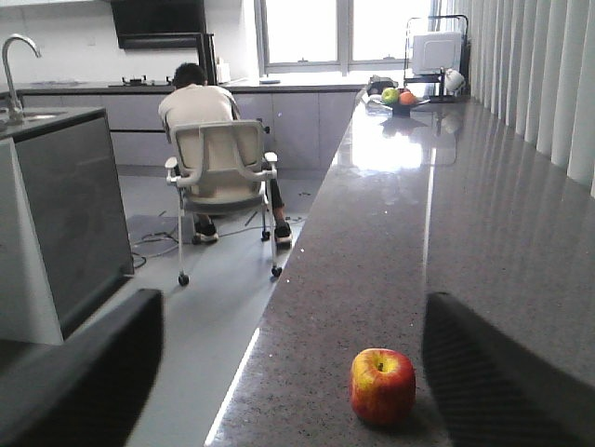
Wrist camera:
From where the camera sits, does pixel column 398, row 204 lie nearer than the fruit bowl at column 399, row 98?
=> Yes.
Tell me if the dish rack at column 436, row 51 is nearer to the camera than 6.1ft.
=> No.
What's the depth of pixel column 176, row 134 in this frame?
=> 7.0ft.
